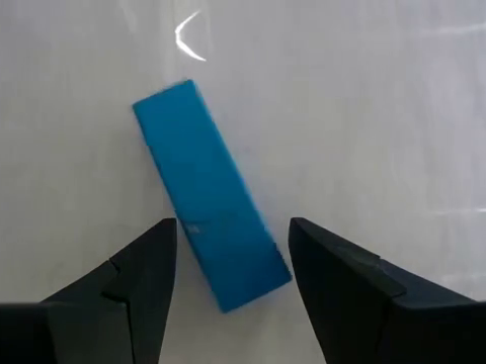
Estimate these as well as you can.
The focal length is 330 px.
What would you say the width of the blue block at <230, 239> is? Measure in cm.
-> 2.0cm
Looking at this picture, how long is the blue block at <230, 239>?
A. 6.4cm
B. 12.9cm
C. 26.2cm
D. 3.2cm
-> A
How far away from the viewer does the blue block at <230, 239> sit?
A. 9.1cm
B. 5.4cm
C. 3.2cm
D. 1.9cm
-> A
